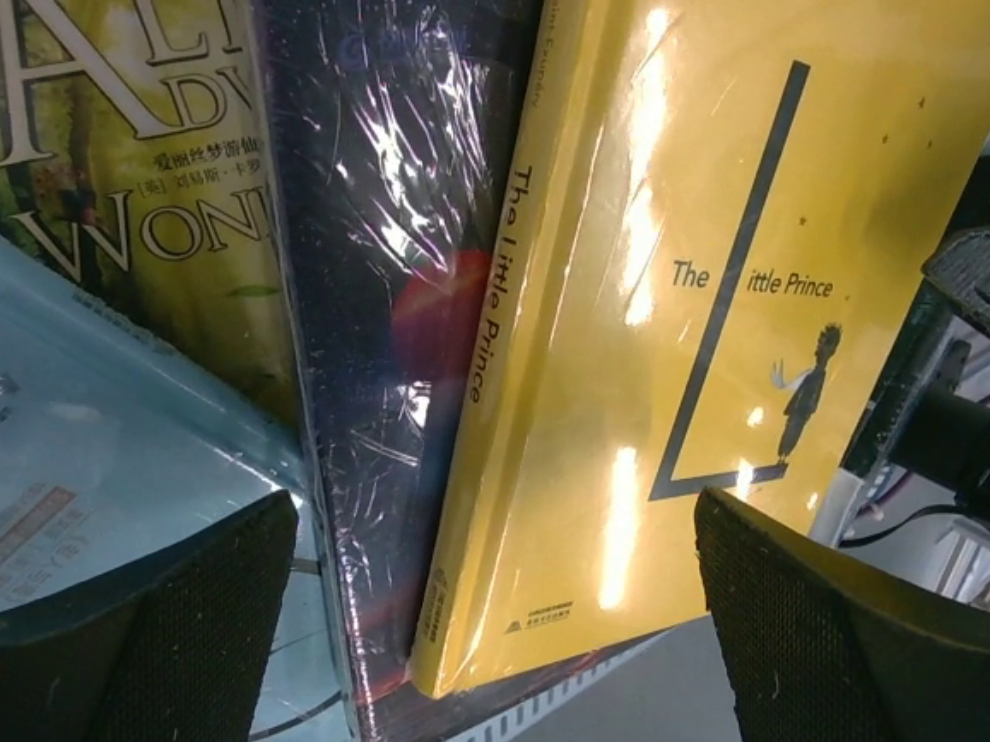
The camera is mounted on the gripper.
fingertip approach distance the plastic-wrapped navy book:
3.6 centimetres
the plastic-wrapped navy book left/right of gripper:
Left
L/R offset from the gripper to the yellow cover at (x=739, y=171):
5.4 centimetres to the right
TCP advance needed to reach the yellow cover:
5.0 centimetres
